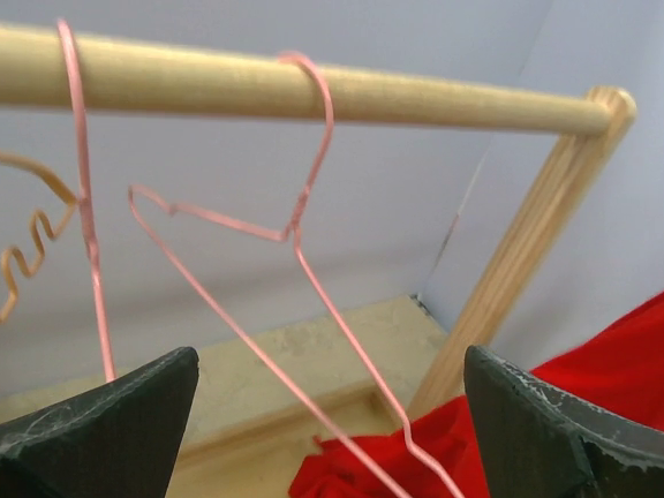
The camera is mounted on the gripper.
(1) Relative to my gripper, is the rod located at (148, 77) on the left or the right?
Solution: left
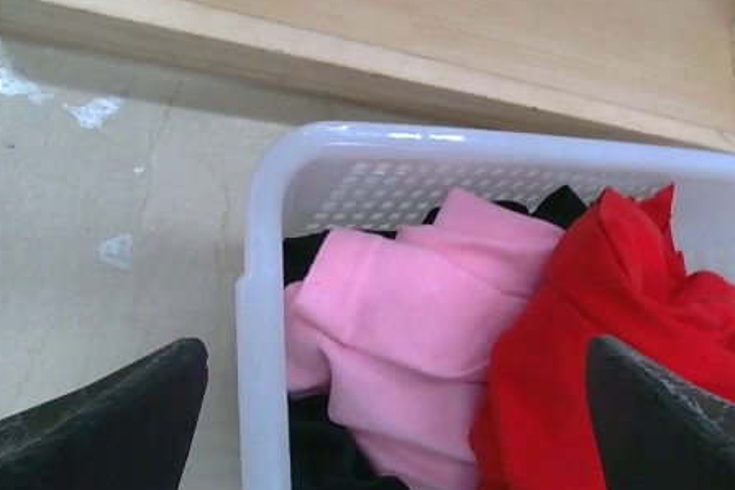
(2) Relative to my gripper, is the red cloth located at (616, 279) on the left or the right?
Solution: right
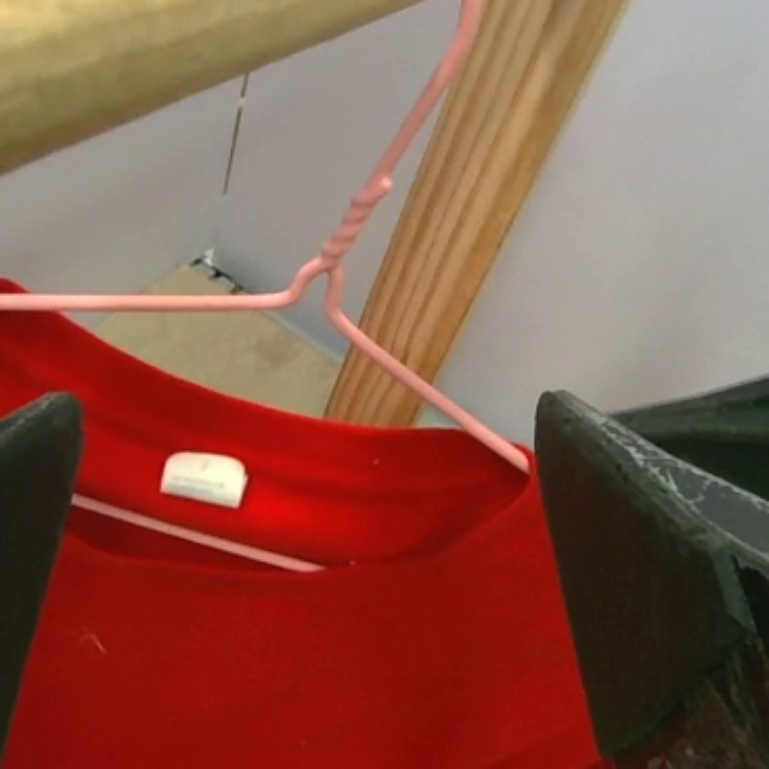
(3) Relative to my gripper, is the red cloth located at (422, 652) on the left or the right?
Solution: right
